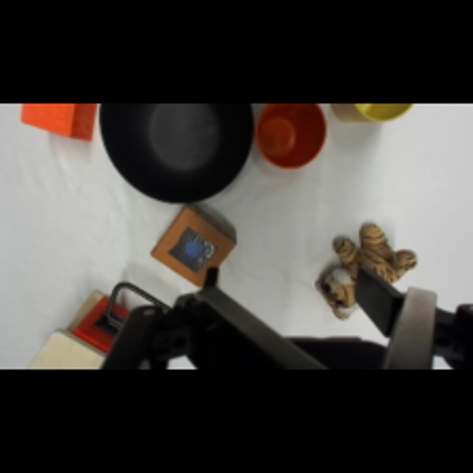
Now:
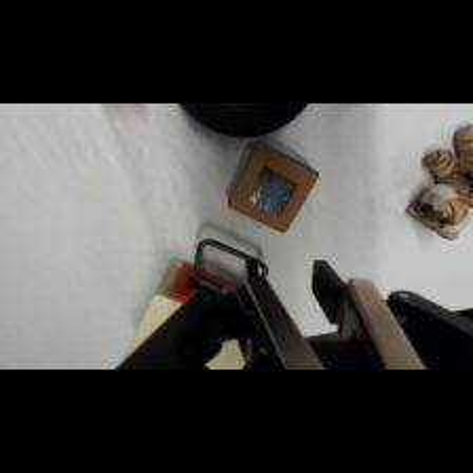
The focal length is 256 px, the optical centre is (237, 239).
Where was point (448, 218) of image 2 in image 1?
[342, 301]
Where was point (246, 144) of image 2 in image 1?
[180, 201]
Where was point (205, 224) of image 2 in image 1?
[132, 265]
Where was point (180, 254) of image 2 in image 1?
[103, 287]
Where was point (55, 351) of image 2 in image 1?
out of view
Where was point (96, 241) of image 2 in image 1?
[19, 261]
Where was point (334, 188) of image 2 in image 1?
[255, 254]
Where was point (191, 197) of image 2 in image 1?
[121, 238]
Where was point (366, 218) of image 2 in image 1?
[280, 284]
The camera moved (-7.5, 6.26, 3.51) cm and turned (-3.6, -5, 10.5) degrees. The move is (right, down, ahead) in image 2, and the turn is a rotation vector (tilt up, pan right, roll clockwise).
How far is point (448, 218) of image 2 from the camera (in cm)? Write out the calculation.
In image 1: (342, 301)
Lens distortion: small
Without the rotation = (342, 301) rotated by (3.6, 5, -10.5) degrees = (376, 264)
Disparity in x = 376 − 448 = -72 px
Pixels from centre = 376 − 237 = 139 px
Depth = (focal length × move right − pixels from centre × move ahead) ÷ disparity = (256 × (-7.5) − 139 × 3.51) ÷ (-72) = (-1920 − 487.89) ÷ (-72) = -2407.89 ÷ (-72) = 33.4 cm
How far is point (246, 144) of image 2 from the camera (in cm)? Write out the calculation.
In image 1: (180, 201)
Lens distortion: small
Without the rotation = (180, 201) rotated by (3.6, 5, -10.5) degrees = (195, 194)
Disparity in x = 195 − 246 = -51 px
Pixels from centre = 195 − 237 = -42 px
Depth = (focal length × move right − pixels from centre × move ahead) ÷ disparity = (256 × (-7.5) − (-42) × 3.51) ÷ (-51) = (-1920 − (-147.42)) ÷ (-51) = -1772.58 ÷ (-51) = 34.8 cm
